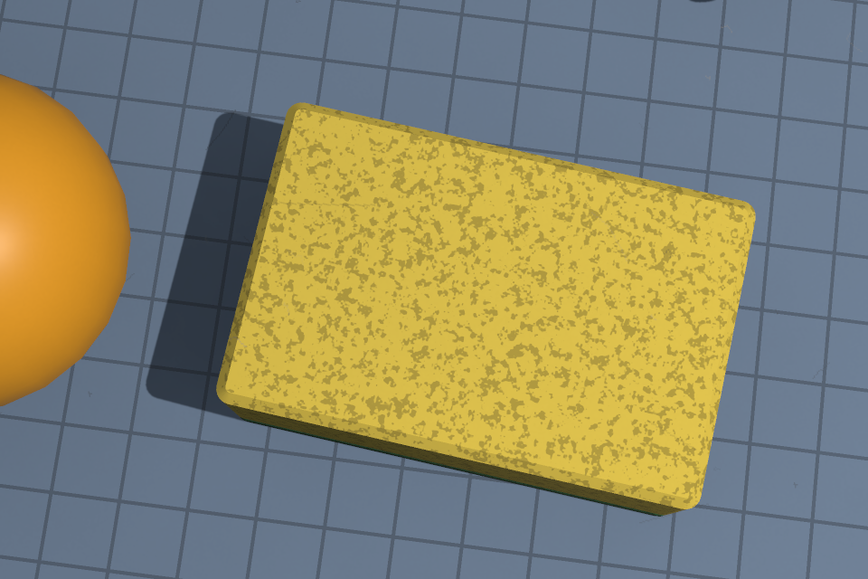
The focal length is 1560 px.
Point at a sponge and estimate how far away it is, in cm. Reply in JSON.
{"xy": [488, 310], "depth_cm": 30.1}
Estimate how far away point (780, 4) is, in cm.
35.2
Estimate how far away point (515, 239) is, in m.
0.304
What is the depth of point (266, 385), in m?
0.298
